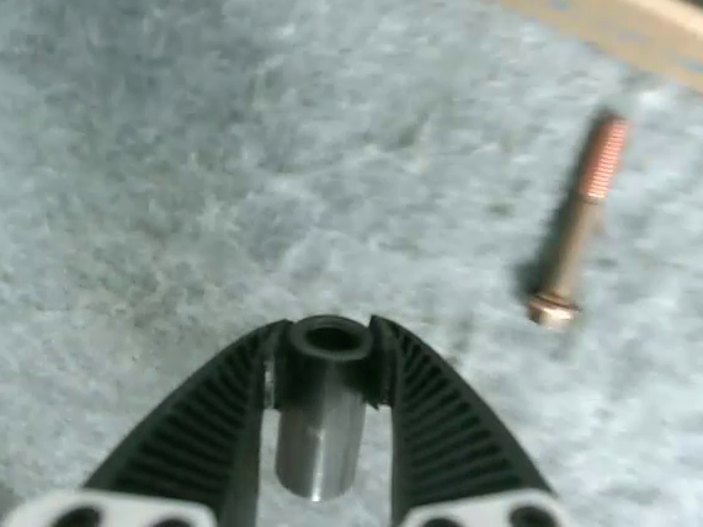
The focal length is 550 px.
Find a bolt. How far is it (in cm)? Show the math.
Pixel: (552, 308)
Endpoints: (546, 326), (625, 120)
Size in the image = √((625 − 546)² + (326 − 120)²) = 221 px
Real size ≈ 7.4 cm
Distance from the camera = focal length × real size / size in the image = 550 × 7.4 / 221 = 18.4 cm
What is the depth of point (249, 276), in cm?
21.2
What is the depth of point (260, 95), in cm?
19.8
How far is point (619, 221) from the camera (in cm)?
19.8
